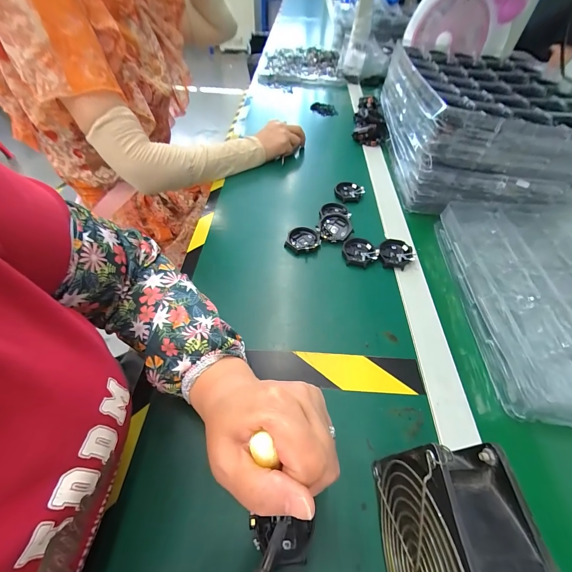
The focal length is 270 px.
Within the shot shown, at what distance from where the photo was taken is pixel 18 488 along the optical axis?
0.141 m

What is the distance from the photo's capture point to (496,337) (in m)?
0.300

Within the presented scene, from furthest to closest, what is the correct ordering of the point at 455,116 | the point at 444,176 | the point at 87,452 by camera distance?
the point at 444,176 > the point at 455,116 > the point at 87,452

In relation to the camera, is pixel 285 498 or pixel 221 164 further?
pixel 221 164

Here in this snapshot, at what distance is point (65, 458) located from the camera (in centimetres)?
15.7

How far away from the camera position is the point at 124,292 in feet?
0.833

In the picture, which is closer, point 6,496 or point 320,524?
point 6,496

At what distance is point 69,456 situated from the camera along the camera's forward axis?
0.159 metres

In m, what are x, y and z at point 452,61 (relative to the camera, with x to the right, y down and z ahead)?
(0.394, -0.531, 0.636)

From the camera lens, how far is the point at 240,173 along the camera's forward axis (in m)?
0.542

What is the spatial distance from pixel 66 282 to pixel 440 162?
508mm

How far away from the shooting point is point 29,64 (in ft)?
1.209

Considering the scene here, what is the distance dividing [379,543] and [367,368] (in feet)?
0.464

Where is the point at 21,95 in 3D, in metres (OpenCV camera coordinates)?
(-0.410, -0.295, 0.416)

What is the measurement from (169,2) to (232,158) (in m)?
0.427

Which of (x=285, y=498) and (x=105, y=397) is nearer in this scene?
(x=285, y=498)

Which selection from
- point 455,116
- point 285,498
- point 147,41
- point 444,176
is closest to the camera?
point 285,498

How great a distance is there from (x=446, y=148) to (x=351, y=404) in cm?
39.1

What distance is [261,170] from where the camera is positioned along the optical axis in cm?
55.6

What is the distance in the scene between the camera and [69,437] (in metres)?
0.159

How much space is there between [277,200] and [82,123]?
0.369m

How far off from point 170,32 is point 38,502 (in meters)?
0.832

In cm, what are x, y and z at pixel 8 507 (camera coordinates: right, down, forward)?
(-14.0, 11.2, 13.6)
